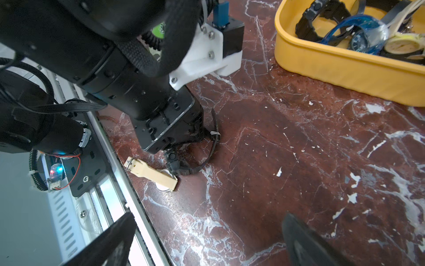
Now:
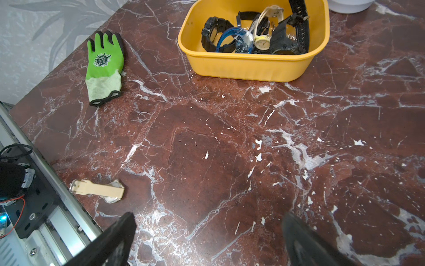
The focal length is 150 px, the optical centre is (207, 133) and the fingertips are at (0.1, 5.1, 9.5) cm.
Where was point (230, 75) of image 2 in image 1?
[329, 79]
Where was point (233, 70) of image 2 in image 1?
[339, 72]
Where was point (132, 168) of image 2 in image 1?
[187, 160]
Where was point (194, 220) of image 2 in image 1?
[254, 245]
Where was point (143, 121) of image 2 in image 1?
[205, 109]
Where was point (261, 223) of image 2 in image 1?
out of view
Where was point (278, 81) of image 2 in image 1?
[399, 102]
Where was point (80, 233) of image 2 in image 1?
[126, 209]
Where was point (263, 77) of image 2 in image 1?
[381, 92]
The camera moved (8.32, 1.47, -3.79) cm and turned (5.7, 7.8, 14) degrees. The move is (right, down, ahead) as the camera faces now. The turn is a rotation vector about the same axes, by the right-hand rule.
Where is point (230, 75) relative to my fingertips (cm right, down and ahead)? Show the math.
In image 1: (329, 79)
Lens distortion: small
With the camera's turn undone = (329, 79) rotated by (-5.7, -7.8, -14) degrees = (282, 77)
Disparity in x = 282 - 230 = 52 px
Pixels from centre = 282 - 207 = 75 px
Depth = (focal length * move right - pixels from centre * move ahead) / disparity = (150 * 8.32 - 75 * (-3.79)) / 52 = (1248 - (-284.25)) / 52 = 1532.25 / 52 = 29.5 cm
Right of the camera: about 4.4 cm
Down from the camera: about -10.6 cm
Offset = (right, down, depth) - fingertips = (4.4, -10.6, 29.5) - (0.1, 5.1, 9.5) = (4.3, -15.7, 20.0) cm
Would closing now pinch that exact spot? no
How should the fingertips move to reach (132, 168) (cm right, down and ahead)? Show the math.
In image 1: (187, 160)
Lens distortion: small
With the camera's turn undone = (187, 160) rotated by (-5.7, -7.8, -14) degrees = (175, 183)
Disparity in x = 175 - 132 = 43 px
Pixels from centre = 175 - 207 = -32 px
Depth = (focal length * move right - pixels from centre * move ahead) / disparity = (150 * 8.32 - (-32) * (-3.79)) / 43 = (1248 - 121.28) / 43 = 1126.72 / 43 = 26.2 cm
Right of the camera: about -13.1 cm
Down from the camera: about 5.7 cm
Offset = (right, down, depth) - fingertips = (-13.1, 5.7, 26.2) - (0.1, 5.1, 9.5) = (-13.2, 0.6, 16.7) cm
Would closing now pinch that exact spot? no
